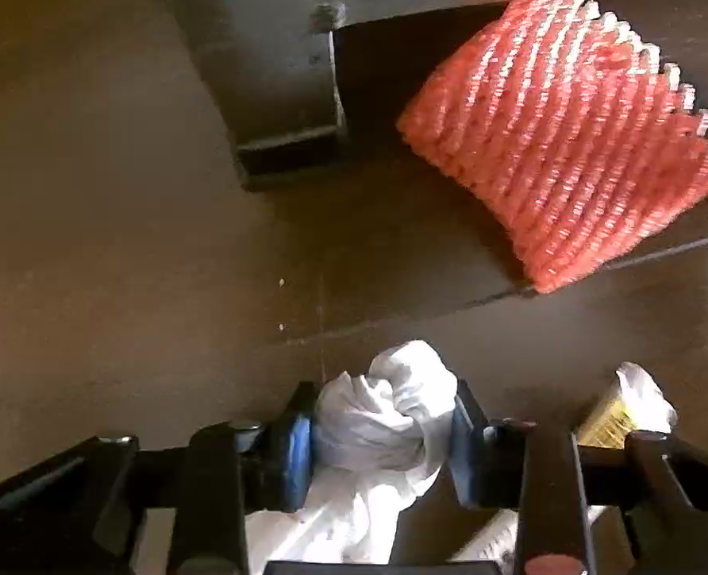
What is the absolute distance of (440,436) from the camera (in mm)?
126

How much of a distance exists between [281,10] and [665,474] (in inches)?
4.18

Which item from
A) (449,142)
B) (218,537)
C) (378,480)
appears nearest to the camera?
(218,537)

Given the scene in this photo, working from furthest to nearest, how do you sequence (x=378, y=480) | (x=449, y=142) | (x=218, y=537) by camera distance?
1. (x=449, y=142)
2. (x=378, y=480)
3. (x=218, y=537)

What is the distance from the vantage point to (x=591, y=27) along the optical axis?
164 mm

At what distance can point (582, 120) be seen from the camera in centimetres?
15.8

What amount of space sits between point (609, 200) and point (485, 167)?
1.50 inches

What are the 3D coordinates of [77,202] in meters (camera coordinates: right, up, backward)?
(-0.090, 0.027, -0.176)

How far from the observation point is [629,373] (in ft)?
0.542

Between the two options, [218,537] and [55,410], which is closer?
[218,537]

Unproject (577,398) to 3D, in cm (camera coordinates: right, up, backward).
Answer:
(6.6, -3.4, -16.6)

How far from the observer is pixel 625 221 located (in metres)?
0.161

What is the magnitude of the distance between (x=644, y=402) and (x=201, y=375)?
0.132 metres

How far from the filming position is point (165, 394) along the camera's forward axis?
0.169 m

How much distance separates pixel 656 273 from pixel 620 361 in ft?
0.100

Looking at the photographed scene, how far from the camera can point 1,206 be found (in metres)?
0.177

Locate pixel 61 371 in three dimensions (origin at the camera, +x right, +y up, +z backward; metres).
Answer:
(-0.092, -0.027, -0.170)

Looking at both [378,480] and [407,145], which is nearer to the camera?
[378,480]

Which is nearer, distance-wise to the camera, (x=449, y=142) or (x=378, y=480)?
(x=378, y=480)

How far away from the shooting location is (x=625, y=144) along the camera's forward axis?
0.516ft

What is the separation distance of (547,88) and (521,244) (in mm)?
47

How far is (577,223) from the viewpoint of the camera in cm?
16.2

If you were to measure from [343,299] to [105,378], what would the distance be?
0.253 feet
